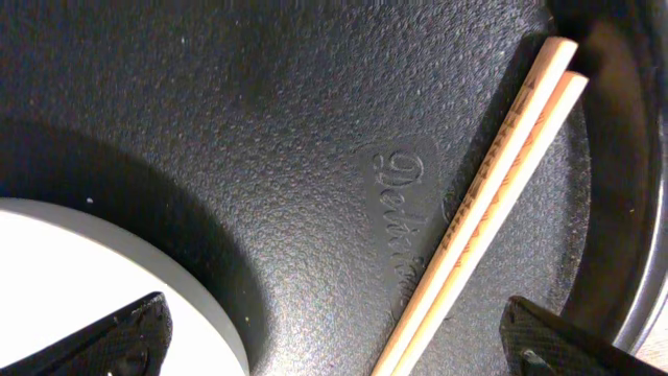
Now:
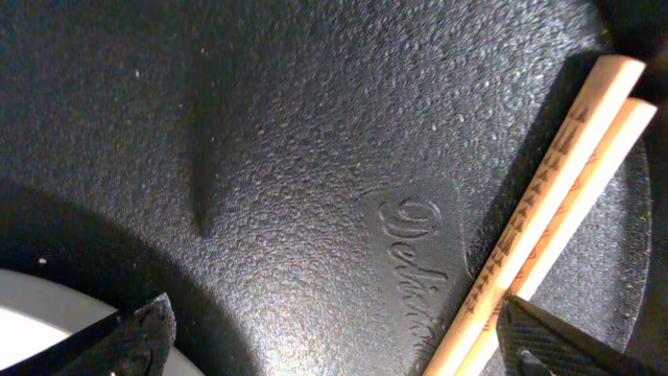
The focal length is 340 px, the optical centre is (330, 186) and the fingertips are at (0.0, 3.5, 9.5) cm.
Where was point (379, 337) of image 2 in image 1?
[370, 275]
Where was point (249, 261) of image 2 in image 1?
[264, 203]
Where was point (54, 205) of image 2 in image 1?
[104, 151]
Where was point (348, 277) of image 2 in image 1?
[346, 219]
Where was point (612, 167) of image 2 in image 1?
[555, 127]
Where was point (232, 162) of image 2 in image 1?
[255, 116]
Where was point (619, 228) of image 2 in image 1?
[566, 181]
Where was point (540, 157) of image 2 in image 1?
[502, 118]
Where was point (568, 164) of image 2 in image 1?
[521, 123]
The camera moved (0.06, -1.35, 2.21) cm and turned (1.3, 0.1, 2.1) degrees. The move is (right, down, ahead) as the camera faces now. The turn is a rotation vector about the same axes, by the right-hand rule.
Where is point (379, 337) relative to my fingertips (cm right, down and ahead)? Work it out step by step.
In image 1: (370, 275)
Lens distortion: small
Corrected for the turn = (370, 275) rotated by (-1.3, -0.1, -2.1) degrees = (373, 282)
Shift in y = 282 - 337 = -55 px
Pixels from centre = 282 - 186 = 96 px
Depth = (focal length * move down - pixels from centre * move ahead) / shift = (340 * (-1.35) - 96 * 2.21) / (-55) = (-459 - 212.16) / (-55) = -671.16 / (-55) = 12.2 cm
Right of the camera = (x - centre x) * depth / focal length = (379 - 330) * 12.2 / 340 = 1.8 cm
Down from the camera = (y - centre y) * depth / focal length = (337 - 186) * 12.2 / 340 = 5.4 cm
Offset = (right, down, depth) - fingertips = (1.8, 5.4, 12.2) - (0.0, 3.5, 9.5) = (1.8, 1.9, 2.7) cm
Would closing now pinch that exact spot? no
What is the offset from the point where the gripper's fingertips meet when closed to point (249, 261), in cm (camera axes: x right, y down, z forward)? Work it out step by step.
In image 1: (264, 203)
Lens distortion: small
Corrected for the turn = (264, 203) rotated by (-1.3, -0.1, -2.1) degrees = (264, 213)
Shift in y = 213 - 261 = -48 px
Pixels from centre = 213 - 186 = 27 px
Depth = (focal length * move down - pixels from centre * move ahead) / shift = (340 * (-1.35) - 27 * 2.21) / (-48) = (-459 - 59.67) / (-48) = -518.67 / (-48) = 10.8 cm
Right of the camera = (x - centre x) * depth / focal length = (249 - 330) * 10.8 / 340 = -2.6 cm
Down from the camera = (y - centre y) * depth / focal length = (261 - 186) * 10.8 / 340 = 2.4 cm
Offset = (right, down, depth) - fingertips = (-2.6, 2.4, 10.8) - (0.0, 3.5, 9.5) = (-2.6, -1.1, 1.3) cm
Would closing now pinch that exact spot? no
